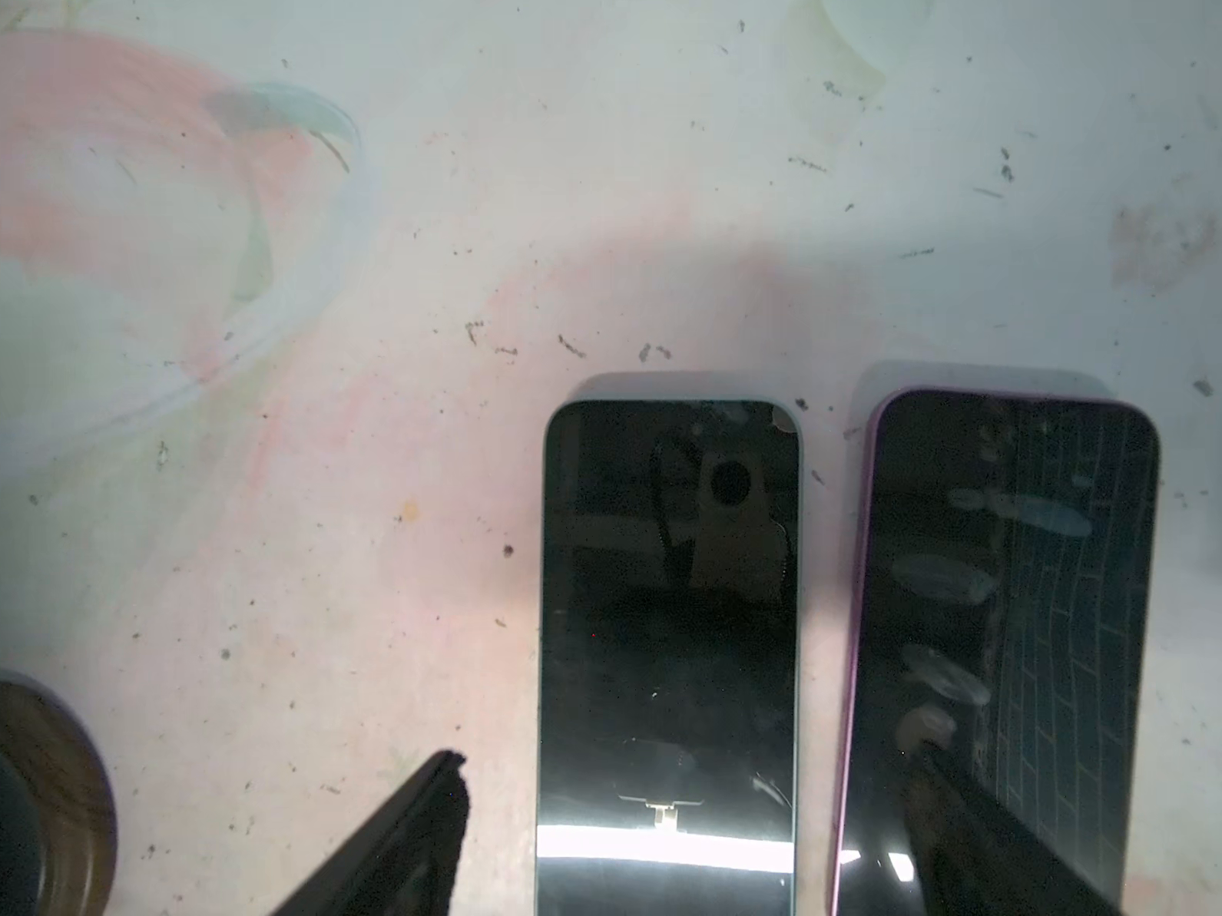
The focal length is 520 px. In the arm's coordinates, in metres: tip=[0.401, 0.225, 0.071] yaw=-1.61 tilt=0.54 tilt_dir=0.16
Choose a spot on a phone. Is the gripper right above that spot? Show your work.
Phone: at (667, 767)
Spot straight below the gripper: (690, 684)
Error right in the picture ≈ -0.007 m
Error up in the picture ≈ -0.021 m
Picture right, in the arm's axes = (cos(yaw), sin(yaw)) = (cos(-1.61), sin(-1.61)) = (-0.039, -0.999)
Picture up, in the arm's axes = (-sin(yaw), cos(yaw)) = (0.999, -0.039)
Move = error right · picture right + error up · picture up = -0.007 · (-0.039, -0.999) + (-0.021) · (0.999, -0.039) = (-0.021, 0.008) m
Target = tip + move = (0.401, 0.225) + (-0.021, 0.008) = (0.380, 0.233) m
Distance to move = √((-0.021)² + 0.008²) = 0.022 m
Lined up (within 0.02 m)? 0.022 ≥ 0.02, so no
